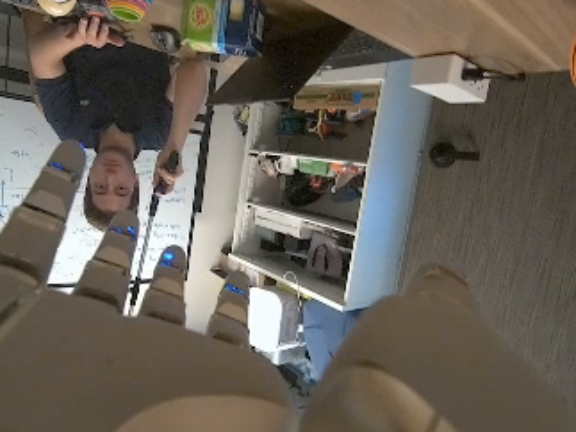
sensor-to-pixel x=352, y=193 distance	6 ft
lens-to-pixel x=327, y=286 distance	6 ft
closest between pixel x=173, y=61 and pixel x=371, y=293	pixel x=173, y=61
pixel x=207, y=0 depth value	2 ft
